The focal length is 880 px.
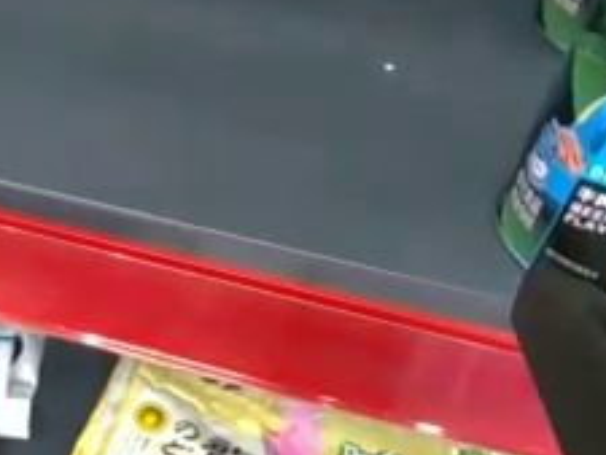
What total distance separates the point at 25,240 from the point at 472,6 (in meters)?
0.22

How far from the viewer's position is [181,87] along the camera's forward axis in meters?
0.34

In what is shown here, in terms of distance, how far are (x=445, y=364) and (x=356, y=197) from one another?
0.203 feet

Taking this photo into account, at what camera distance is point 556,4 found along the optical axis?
381 mm

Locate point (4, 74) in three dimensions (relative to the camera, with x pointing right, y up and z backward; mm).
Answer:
(-113, 59, -328)

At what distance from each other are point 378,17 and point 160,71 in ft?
0.32

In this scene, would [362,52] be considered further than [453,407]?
Yes

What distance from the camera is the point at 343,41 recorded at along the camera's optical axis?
0.37 meters

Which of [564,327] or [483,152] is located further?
[483,152]

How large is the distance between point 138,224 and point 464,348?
0.350 feet

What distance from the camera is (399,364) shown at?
28.4 centimetres

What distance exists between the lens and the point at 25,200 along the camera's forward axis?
0.28m

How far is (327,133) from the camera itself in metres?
0.33

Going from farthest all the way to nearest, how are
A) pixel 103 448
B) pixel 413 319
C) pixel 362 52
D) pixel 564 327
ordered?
pixel 103 448
pixel 362 52
pixel 413 319
pixel 564 327

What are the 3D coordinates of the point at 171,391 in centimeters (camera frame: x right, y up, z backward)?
(-10.4, -12.9, -68.7)

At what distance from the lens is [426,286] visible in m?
0.28

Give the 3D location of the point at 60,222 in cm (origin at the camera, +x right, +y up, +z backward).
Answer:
(-8.0, 0.2, -28.5)

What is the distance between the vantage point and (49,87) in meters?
0.33

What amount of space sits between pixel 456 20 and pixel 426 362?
0.17 m

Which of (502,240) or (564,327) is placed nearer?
(564,327)

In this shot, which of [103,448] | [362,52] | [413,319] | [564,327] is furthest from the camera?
[103,448]

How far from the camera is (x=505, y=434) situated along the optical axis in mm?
290

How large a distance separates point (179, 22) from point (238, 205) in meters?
0.11
